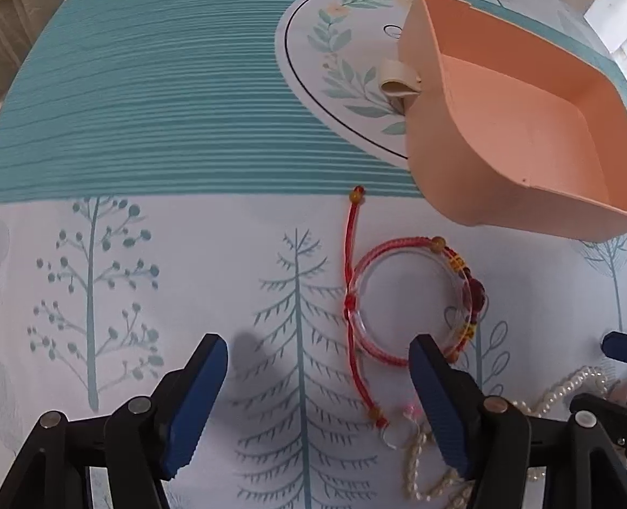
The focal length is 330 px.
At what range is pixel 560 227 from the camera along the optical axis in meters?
0.147

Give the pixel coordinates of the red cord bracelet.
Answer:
(409, 302)

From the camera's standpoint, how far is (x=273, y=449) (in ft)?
0.406

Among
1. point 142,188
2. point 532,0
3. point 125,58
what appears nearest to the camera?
point 142,188

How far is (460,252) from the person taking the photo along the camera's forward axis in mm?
152

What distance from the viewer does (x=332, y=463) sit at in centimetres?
12.4

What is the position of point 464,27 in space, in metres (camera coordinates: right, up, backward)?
(0.095, 0.144, -0.159)

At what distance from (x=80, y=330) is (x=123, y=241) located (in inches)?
1.95

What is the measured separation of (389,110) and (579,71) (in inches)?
6.53

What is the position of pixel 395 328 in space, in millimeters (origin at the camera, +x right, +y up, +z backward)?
(36, -32, -141)

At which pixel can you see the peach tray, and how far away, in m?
[517,146], 0.172 m

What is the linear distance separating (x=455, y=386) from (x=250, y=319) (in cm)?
8.9

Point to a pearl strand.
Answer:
(414, 469)

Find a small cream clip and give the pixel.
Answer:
[401,84]

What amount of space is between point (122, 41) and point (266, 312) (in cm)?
21.5

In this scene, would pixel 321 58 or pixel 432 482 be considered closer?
pixel 432 482

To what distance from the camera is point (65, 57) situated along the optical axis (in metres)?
0.168

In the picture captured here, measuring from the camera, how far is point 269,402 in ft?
0.423

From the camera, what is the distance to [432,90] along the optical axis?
0.129 metres

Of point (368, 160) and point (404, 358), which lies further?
point (368, 160)

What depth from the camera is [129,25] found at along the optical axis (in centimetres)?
17.8
